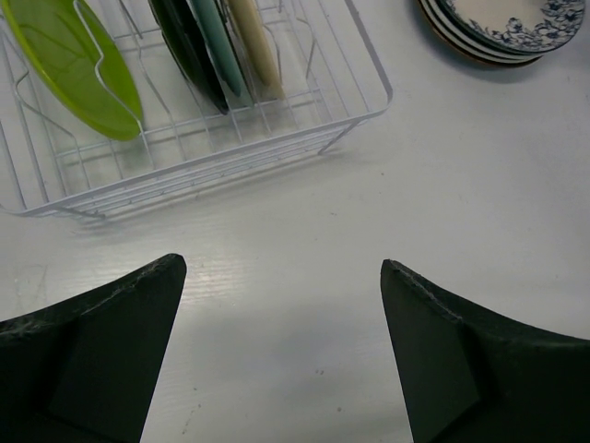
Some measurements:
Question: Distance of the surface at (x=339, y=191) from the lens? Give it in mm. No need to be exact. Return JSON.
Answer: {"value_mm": 396}

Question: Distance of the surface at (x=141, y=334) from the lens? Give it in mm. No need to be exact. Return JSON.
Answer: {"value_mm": 111}

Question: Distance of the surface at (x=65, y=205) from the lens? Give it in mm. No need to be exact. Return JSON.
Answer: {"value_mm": 244}

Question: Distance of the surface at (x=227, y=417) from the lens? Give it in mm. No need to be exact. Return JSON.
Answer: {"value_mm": 329}

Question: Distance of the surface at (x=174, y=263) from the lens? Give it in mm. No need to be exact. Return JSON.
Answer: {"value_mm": 141}

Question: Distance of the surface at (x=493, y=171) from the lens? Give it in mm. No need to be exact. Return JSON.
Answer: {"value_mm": 441}

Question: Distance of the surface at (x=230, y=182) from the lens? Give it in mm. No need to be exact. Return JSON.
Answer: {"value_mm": 374}

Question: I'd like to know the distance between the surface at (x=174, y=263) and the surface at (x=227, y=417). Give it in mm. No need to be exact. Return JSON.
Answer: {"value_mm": 248}

